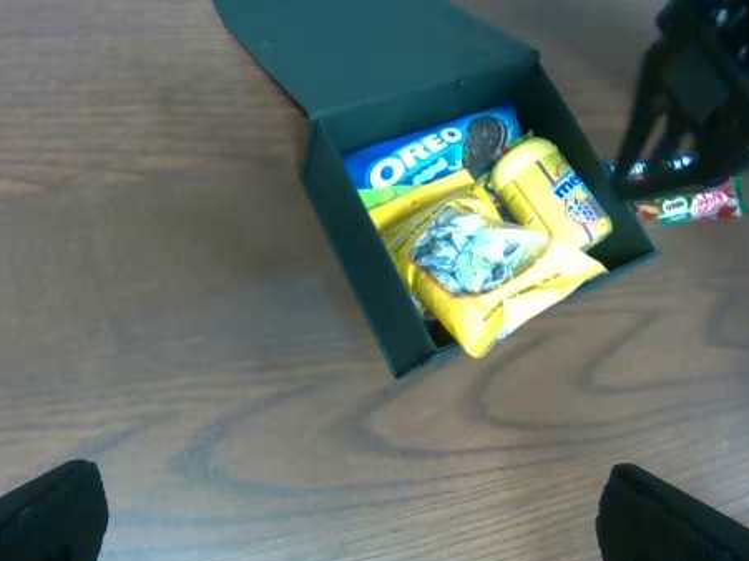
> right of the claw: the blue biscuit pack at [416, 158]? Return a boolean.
true
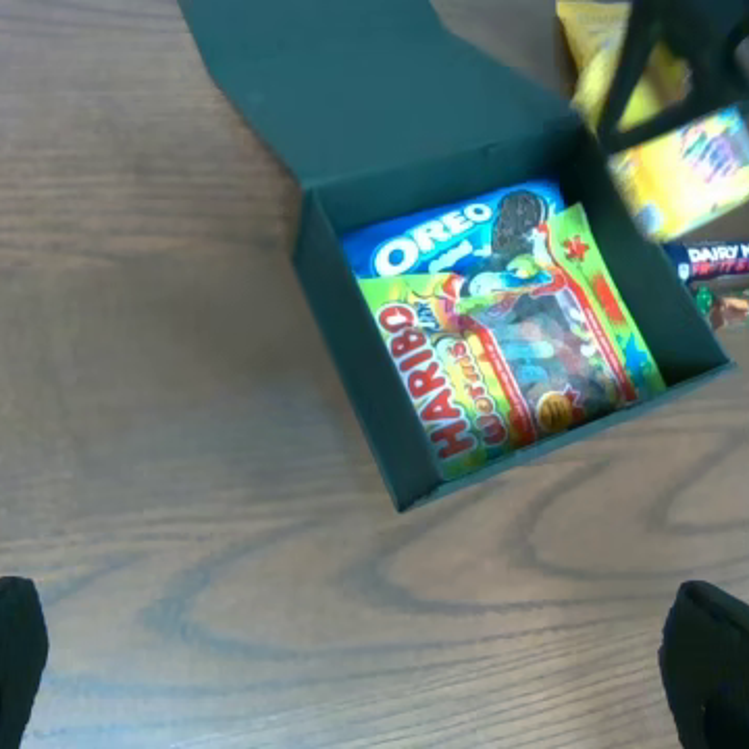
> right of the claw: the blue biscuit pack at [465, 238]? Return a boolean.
true
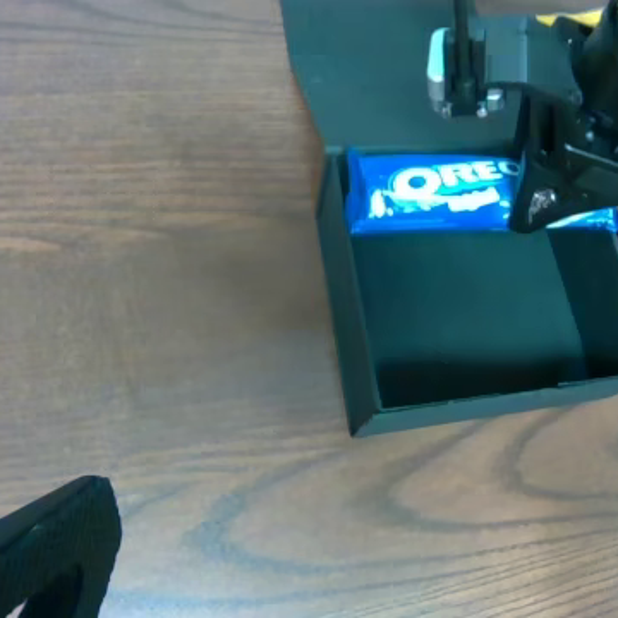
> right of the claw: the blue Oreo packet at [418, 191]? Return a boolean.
true
